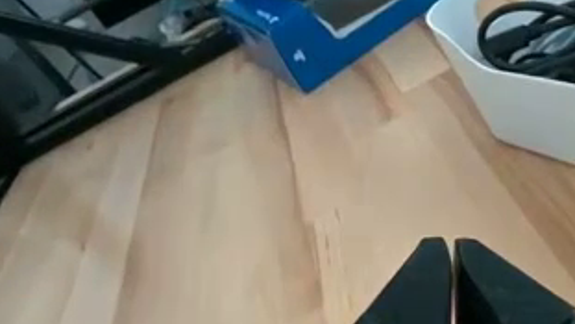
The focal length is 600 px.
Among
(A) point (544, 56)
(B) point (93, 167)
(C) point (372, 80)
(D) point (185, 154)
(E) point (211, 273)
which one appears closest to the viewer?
(A) point (544, 56)

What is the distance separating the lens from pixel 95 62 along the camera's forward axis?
78.1 cm

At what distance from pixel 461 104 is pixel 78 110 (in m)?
0.54

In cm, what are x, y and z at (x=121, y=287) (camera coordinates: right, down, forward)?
(-10.7, 8.4, 42.5)

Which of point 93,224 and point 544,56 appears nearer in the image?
point 544,56

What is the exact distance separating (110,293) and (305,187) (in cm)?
14.9

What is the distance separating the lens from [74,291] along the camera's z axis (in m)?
0.46

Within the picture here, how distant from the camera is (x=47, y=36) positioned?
2.344ft

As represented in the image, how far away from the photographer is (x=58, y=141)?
2.534 ft

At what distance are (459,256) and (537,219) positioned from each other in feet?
0.65

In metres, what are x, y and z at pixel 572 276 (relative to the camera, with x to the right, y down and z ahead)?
(0.120, 0.049, 0.235)

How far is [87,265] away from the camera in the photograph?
47.7 cm

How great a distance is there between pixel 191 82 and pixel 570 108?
519 millimetres

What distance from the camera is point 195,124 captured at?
1.961 feet

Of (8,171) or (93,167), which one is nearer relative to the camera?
(93,167)

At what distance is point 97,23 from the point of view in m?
1.19

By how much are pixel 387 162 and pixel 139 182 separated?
0.863ft

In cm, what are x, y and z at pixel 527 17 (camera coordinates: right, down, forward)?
(14.4, -8.7, 33.9)

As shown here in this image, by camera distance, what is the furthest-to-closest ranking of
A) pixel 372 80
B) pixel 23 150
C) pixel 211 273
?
pixel 23 150
pixel 372 80
pixel 211 273

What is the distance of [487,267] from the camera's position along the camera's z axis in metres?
0.09

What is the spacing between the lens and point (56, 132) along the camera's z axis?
77.0 centimetres

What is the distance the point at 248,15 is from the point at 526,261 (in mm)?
364
